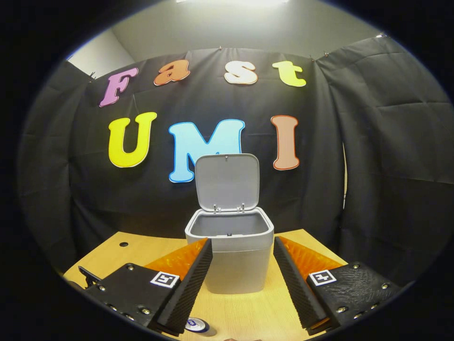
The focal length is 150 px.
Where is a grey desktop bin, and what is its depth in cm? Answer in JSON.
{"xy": [231, 220], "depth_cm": 44.8}
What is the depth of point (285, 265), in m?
0.100
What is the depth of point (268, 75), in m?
0.677
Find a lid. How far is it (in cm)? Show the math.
Location: (226, 172)
Edges: (196, 183), (258, 181)
Apparent span = sqrt((258 - 196)^2 + (183 - 181)^2) = 62 px
Actual span: about 18.6 cm
Depth = focal length * actual span / apparent span = 150 * 18.6 / 62 = 45.0 cm
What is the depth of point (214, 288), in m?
0.289
